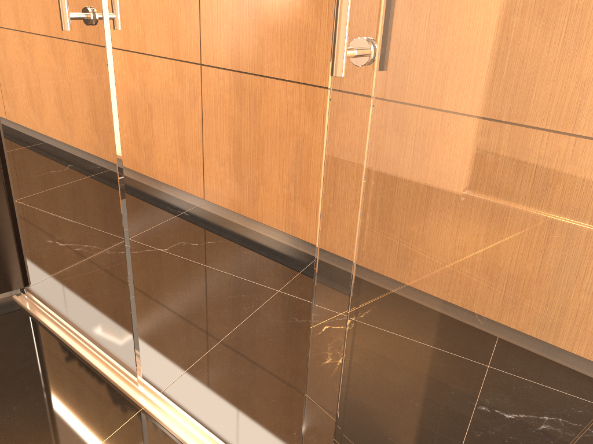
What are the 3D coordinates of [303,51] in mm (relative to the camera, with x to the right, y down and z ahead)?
(34, -814, 2442)

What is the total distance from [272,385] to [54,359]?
2.78 ft

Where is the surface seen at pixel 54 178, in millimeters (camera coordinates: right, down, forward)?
(-849, -151, 1798)

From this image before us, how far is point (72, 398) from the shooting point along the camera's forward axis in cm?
180

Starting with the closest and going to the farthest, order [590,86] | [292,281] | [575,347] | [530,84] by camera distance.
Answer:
[590,86] < [530,84] < [575,347] < [292,281]

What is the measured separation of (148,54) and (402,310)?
9.18 ft

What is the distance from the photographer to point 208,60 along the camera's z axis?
288 cm

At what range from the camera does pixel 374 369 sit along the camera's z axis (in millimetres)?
1035

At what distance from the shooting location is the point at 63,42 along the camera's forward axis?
4.92 ft

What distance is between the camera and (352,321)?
1036mm

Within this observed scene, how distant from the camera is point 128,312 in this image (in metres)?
1.72

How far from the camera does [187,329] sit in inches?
86.2

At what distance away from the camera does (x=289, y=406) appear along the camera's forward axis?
1.82 m

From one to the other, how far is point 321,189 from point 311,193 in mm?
1644

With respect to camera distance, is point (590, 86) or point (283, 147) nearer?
point (590, 86)

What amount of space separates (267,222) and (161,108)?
1060mm

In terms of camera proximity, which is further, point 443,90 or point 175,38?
point 175,38

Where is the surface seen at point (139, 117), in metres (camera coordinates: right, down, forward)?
(-1.06, -0.71, 3.46)

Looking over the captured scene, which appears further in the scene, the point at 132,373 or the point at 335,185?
the point at 132,373

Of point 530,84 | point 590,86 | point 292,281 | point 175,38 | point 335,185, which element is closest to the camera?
point 590,86

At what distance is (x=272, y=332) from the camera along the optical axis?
220 cm

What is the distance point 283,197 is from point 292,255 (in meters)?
0.33

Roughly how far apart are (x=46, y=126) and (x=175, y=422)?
42.6 inches
